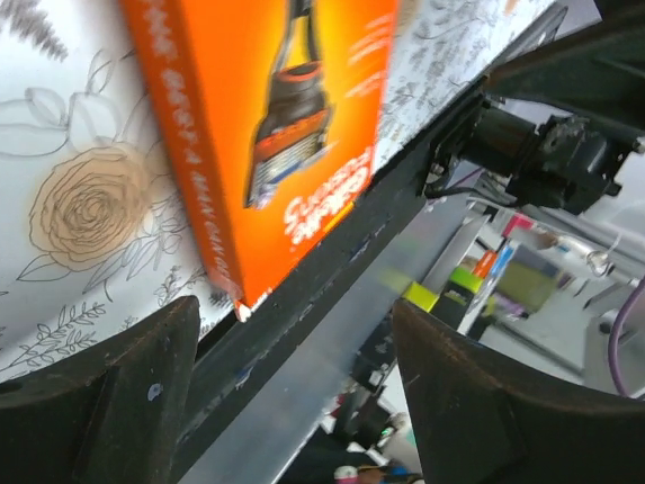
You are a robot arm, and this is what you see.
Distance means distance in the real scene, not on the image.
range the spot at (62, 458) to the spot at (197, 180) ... 9.4cm
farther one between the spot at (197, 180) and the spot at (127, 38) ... the spot at (197, 180)
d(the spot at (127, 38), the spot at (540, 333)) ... 314.9cm
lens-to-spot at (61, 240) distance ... 12.3cm
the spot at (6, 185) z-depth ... 10.2cm
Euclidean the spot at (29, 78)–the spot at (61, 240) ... 4.7cm
